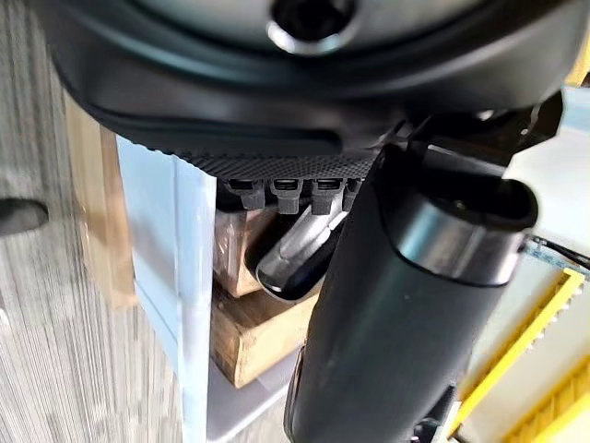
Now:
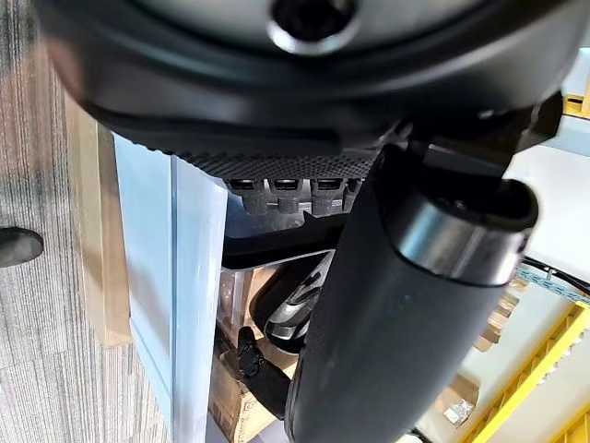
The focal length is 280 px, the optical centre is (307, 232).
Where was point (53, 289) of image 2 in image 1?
[59, 257]
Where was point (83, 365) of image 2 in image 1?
[92, 331]
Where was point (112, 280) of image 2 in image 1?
[115, 242]
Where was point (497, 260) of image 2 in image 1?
on the gripper
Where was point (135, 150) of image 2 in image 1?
hidden
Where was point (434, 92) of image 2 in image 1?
on the gripper
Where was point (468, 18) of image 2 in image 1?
on the gripper
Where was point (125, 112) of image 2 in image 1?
on the gripper
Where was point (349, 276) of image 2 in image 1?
on the gripper
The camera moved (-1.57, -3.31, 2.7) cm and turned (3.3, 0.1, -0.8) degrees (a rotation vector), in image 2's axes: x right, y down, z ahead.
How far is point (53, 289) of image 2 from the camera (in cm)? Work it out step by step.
Same point in image 1: (59, 257)
Lens distortion: small
With the camera's turn undone = (59, 257) rotated by (-3.3, -0.1, 0.8) degrees = (56, 270)
Shift in y = 270 - 289 = -19 px
Pixels from centre = 270 - 232 = 38 px
Depth = (focal length * move down - pixels from centre * move ahead) / shift = (280 * (-3.31) - 38 * 2.7) / (-19) = (-926.8 - 102.6) / (-19) = -1029.4 / (-19) = 54.2 cm
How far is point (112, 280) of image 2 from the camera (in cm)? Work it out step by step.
Same point in image 1: (115, 242)
Lens distortion: small
With the camera's turn undone = (115, 242) rotated by (-3.3, -0.1, 0.8) degrees = (113, 256)
Shift in y = 256 - 280 = -24 px
Pixels from centre = 256 - 232 = 24 px
Depth = (focal length * move down - pixels from centre * move ahead) / shift = (280 * (-3.31) - 24 * 2.7) / (-24) = (-926.8 - 64.8) / (-24) = -991.6 / (-24) = 41.3 cm
